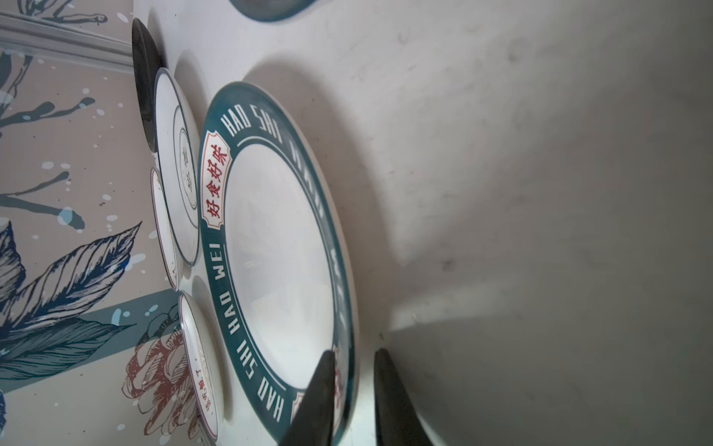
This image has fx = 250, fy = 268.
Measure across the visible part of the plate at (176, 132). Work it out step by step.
Actual size ≈ 17.5 cm
Opposite edges: (173, 79), (184, 260)
Size in pixels = sqrt((184 - 173)^2 + (260 - 79)^2) = 181 px
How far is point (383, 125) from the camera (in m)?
0.077
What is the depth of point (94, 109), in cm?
48.9
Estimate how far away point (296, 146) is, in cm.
8.7
